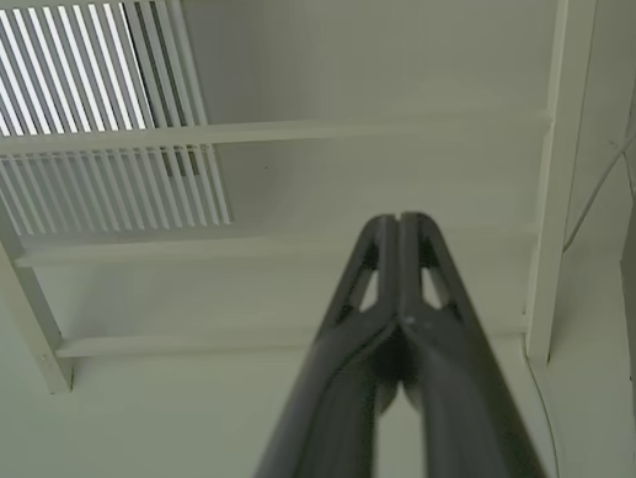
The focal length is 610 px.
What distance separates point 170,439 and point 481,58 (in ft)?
2.795

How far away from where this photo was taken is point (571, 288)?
3.485ft

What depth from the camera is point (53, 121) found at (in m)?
0.944

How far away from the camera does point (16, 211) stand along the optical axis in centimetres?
107.8

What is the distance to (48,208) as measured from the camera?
1078 millimetres

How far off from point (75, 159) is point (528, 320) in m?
0.795

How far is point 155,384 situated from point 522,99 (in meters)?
0.831

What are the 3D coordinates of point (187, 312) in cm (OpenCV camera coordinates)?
(-22.9, 12.8, 112.6)

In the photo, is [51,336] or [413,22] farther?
[51,336]

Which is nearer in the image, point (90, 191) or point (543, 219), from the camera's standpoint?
point (543, 219)

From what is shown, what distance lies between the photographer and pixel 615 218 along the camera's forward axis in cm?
105.1

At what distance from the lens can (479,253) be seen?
1.081 metres

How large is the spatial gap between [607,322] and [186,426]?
30.24 inches

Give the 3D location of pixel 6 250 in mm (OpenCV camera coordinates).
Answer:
(-485, 16, 1000)

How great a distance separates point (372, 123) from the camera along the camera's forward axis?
0.811m

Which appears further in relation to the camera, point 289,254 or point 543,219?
point 289,254

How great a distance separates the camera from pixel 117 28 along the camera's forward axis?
844mm

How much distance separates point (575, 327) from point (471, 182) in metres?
0.316

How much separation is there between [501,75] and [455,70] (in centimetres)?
8.1

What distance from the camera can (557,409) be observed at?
1.038 meters

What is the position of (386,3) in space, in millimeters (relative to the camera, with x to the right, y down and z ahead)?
(112, -382, 941)
